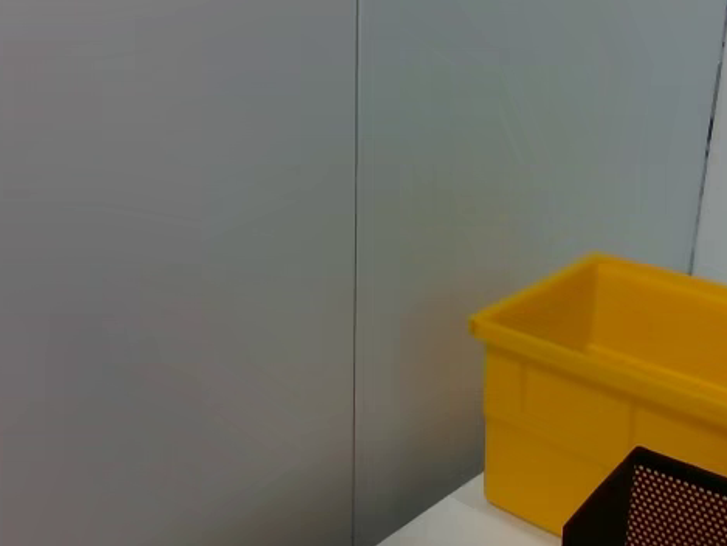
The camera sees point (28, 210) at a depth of 363 millimetres.
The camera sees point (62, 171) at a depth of 368 millimetres.
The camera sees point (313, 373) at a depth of 504 millimetres.
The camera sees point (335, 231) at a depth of 485 millimetres.
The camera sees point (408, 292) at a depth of 542 millimetres.
